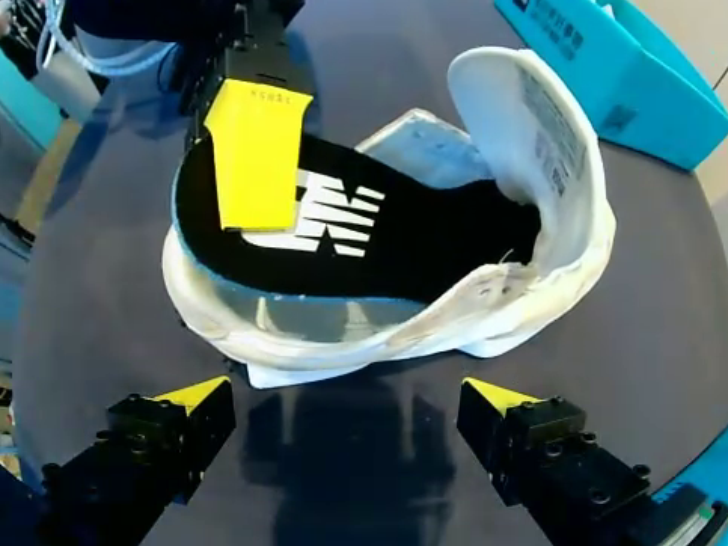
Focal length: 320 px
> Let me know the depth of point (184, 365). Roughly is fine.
19 cm
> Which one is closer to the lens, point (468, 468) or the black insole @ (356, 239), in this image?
the black insole @ (356, 239)
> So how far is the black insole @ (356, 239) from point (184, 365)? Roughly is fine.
17 cm
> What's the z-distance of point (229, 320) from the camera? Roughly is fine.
11 cm
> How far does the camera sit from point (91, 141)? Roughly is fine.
26 cm
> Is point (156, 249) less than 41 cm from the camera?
yes
